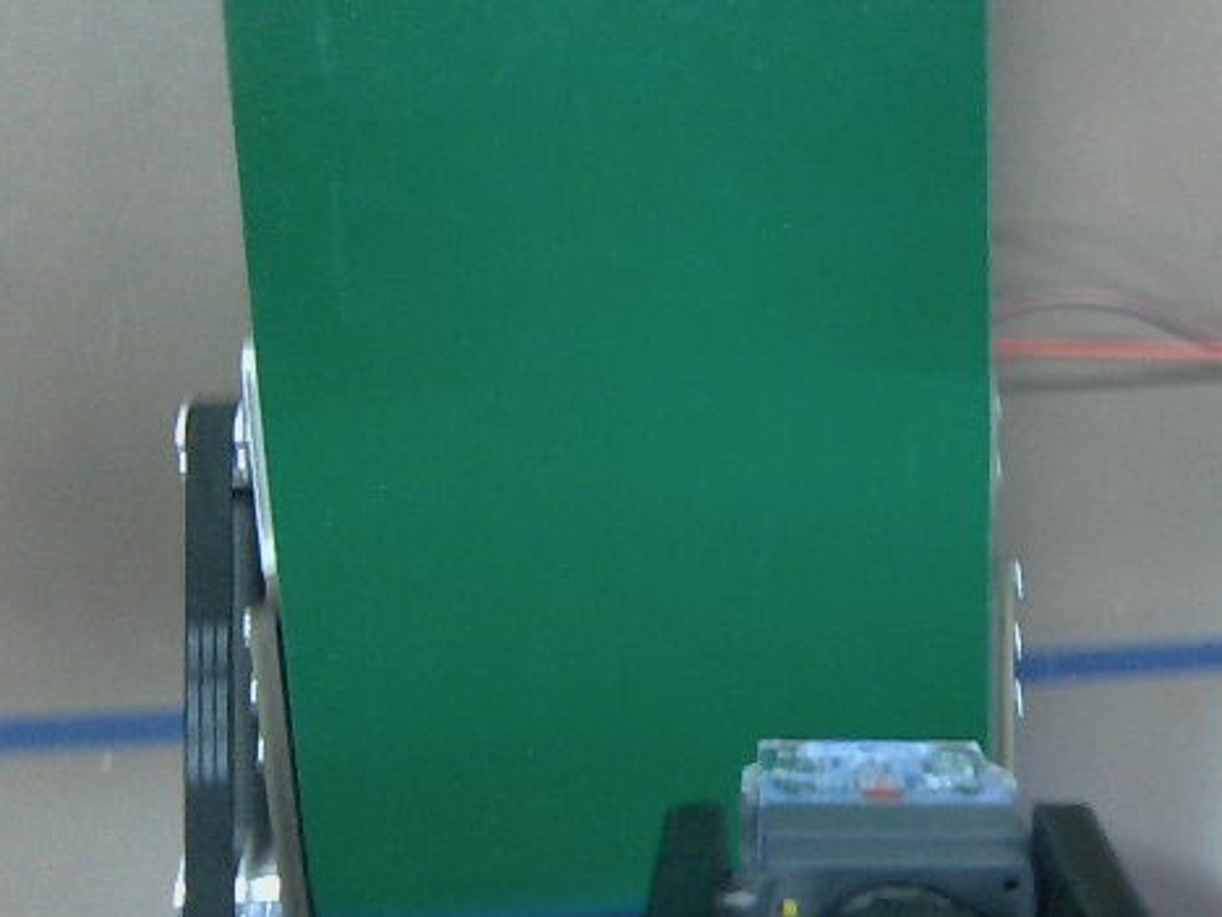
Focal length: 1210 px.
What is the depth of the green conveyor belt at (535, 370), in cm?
24.4
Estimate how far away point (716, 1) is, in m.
0.239
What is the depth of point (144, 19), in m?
0.295
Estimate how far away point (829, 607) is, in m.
0.261
